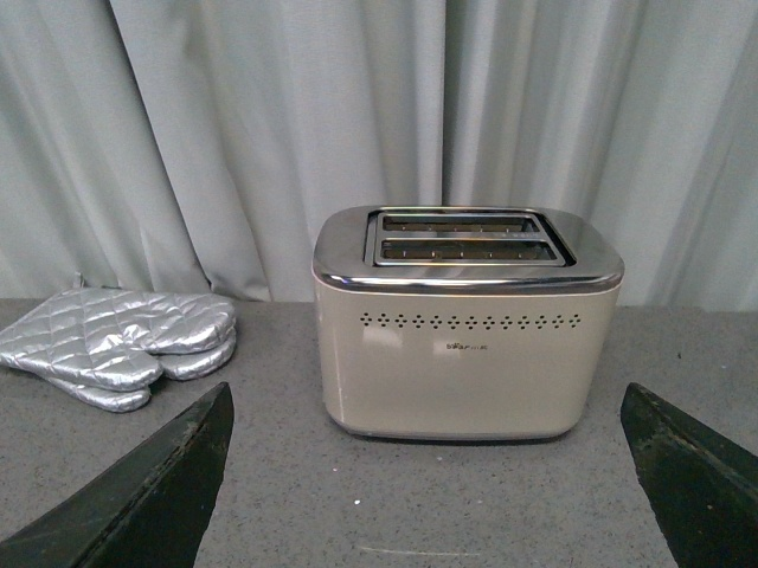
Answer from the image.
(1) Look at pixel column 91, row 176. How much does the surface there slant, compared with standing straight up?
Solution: 6°
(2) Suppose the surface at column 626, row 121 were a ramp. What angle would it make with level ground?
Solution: 88°
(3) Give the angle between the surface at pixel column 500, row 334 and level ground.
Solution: 89°
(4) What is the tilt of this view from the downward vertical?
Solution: 60°
